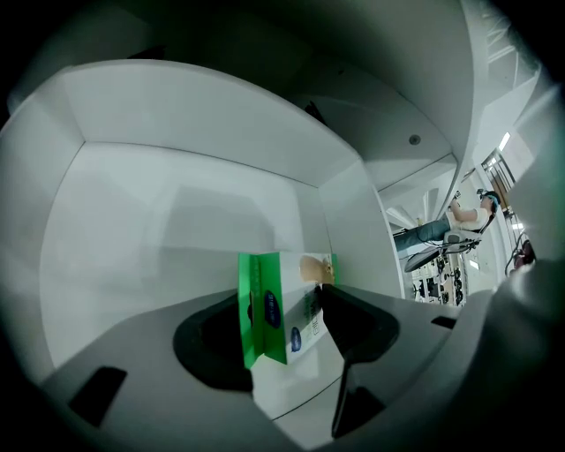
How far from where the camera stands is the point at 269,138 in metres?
0.106

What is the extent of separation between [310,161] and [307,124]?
4.5 cm

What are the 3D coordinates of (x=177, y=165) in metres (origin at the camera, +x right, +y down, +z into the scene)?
(-0.099, -0.055, 0.099)

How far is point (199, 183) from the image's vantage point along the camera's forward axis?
4.22 inches

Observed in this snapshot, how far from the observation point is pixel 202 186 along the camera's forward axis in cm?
10.8

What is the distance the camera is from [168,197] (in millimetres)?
90

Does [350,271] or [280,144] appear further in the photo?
[350,271]

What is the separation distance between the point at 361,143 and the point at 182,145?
225 millimetres

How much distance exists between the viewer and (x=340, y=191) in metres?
0.167

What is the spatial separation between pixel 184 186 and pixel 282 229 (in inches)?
4.09

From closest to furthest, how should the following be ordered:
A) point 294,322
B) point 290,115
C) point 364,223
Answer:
point 294,322
point 290,115
point 364,223

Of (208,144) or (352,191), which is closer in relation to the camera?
(208,144)

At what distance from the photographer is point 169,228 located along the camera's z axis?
8.5 cm

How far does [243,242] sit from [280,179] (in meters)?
0.090

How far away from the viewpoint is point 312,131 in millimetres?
104

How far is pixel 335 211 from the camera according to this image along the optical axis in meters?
0.171

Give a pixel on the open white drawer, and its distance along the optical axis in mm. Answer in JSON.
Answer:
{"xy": [177, 213], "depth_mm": 91}

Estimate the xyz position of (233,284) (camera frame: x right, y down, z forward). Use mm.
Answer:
(-41, 49, 99)
